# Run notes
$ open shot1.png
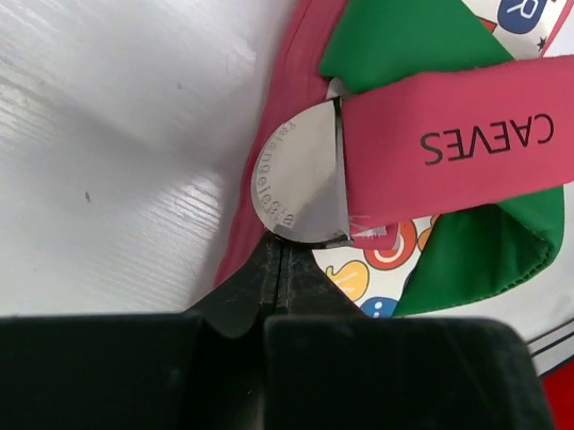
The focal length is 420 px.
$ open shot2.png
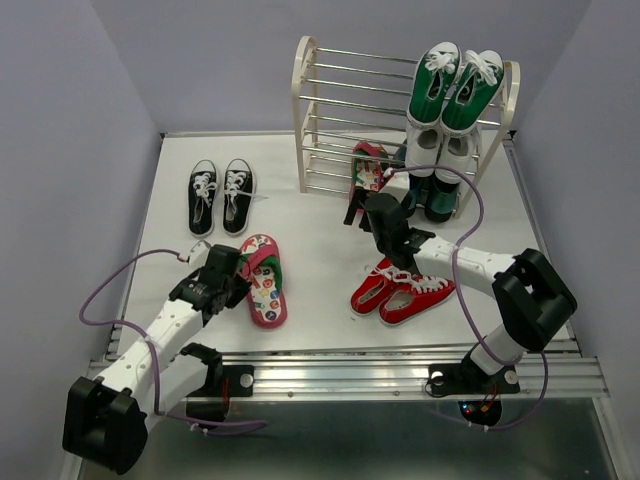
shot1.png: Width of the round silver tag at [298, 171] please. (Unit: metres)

roughly 0.029 metres

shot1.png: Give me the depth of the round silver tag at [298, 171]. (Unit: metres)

roughly 0.131 metres

